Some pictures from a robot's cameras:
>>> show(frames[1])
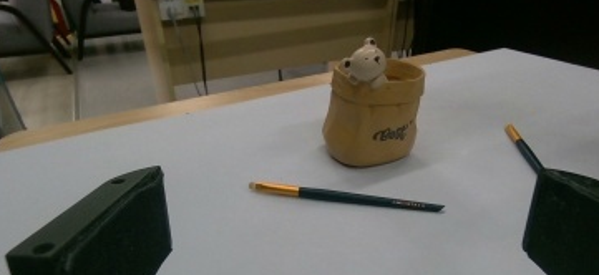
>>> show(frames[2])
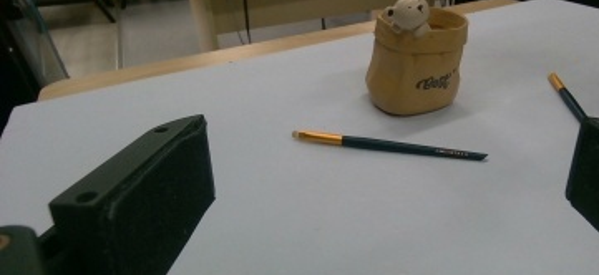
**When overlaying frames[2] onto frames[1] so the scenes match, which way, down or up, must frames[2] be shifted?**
down

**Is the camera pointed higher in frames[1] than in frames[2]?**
yes

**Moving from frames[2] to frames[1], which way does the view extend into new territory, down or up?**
up

